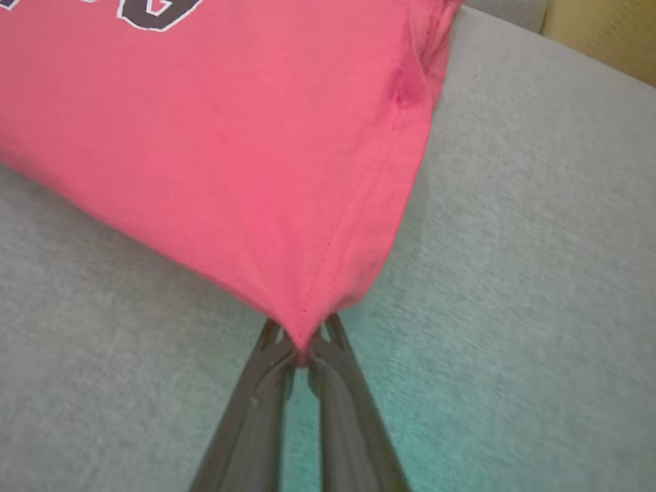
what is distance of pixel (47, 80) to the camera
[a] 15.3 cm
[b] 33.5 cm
[a] 15.3 cm
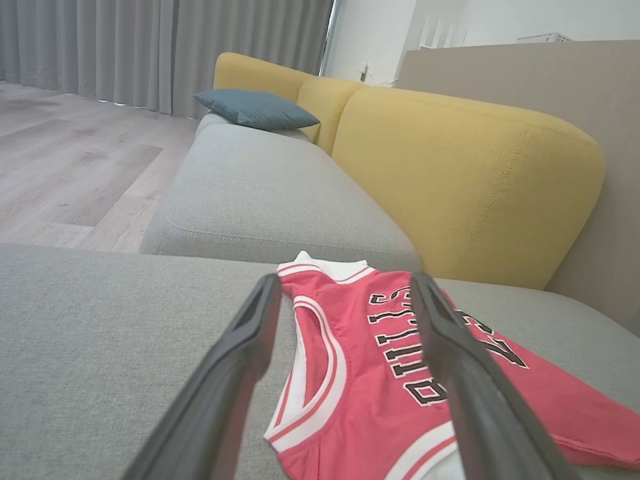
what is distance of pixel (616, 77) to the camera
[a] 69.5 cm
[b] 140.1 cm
[a] 69.5 cm
